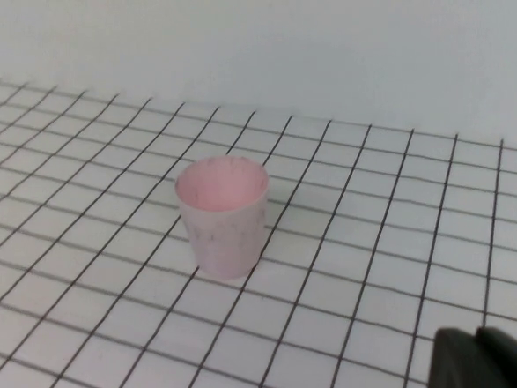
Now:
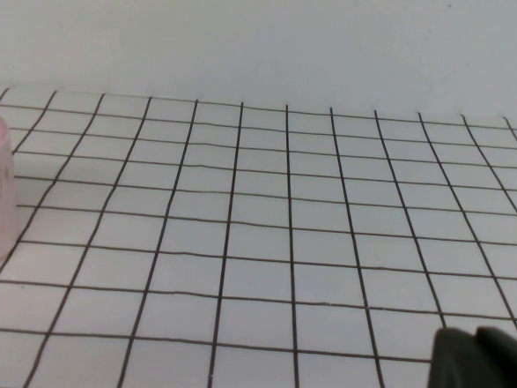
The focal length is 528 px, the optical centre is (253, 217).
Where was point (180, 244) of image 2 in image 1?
[384, 279]
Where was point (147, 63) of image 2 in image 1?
[371, 95]
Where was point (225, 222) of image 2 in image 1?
[426, 263]
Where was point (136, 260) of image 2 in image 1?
[347, 288]
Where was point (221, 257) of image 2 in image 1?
[419, 297]
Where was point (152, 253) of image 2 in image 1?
[360, 284]
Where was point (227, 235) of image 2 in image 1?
[427, 276]
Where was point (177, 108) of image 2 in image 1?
[393, 137]
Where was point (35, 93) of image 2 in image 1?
[275, 118]
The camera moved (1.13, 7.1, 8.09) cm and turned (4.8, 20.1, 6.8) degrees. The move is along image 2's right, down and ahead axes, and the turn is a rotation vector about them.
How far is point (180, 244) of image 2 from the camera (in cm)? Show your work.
Match in image 1: (384, 279)
Lens distortion: small
Corrected for the turn = (384, 279) rotated by (-4.8, -20.1, -6.8) degrees = (206, 318)
Shift in y = 318 - 244 = 74 px
Pixels from centre = 318 - 217 = 101 px
Depth = (focal length * move down - pixels from centre * move ahead) / shift = (528 * 7.1 - 101 * 8.09) / 74 = (3748.8 - 817.09) / 74 = 2931.71 / 74 = 39.6 cm
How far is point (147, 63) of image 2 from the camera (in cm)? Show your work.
Match in image 1: (371, 95)
Lens distortion: small
Corrected for the turn = (371, 95) rotated by (-4.8, -20.1, -6.8) degrees = (171, 140)
Shift in y = 140 - 63 = 77 px
Pixels from centre = 140 - 217 = -77 px
Depth = (focal length * move down - pixels from centre * move ahead) / shift = (528 * 7.1 - (-77) * 8.09) / 77 = (3748.8 - (-622.93)) / 77 = 4371.73 / 77 = 56.8 cm
